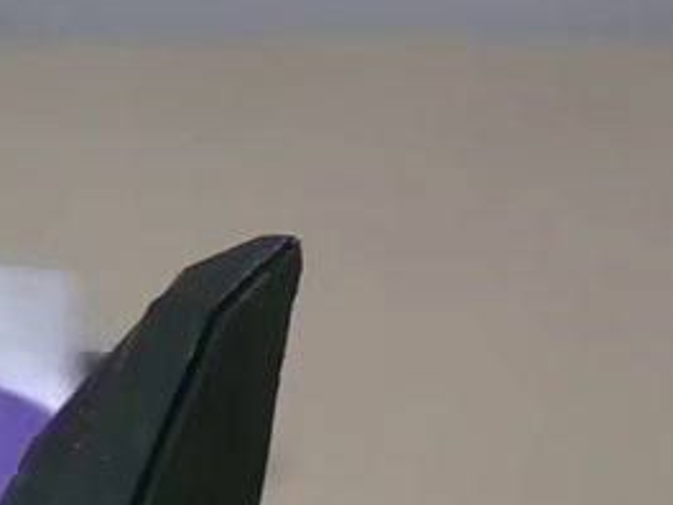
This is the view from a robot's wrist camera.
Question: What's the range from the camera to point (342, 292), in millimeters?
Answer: 585 millimeters.

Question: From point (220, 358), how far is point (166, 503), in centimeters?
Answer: It's about 1.7 centimeters.

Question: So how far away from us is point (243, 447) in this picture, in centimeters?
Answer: I'd estimate 10.6 centimeters.

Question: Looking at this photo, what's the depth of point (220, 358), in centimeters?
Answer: Maybe 9.9 centimeters.

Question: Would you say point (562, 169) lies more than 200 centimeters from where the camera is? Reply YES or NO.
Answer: NO

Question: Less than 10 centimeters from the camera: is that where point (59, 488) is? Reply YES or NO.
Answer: YES

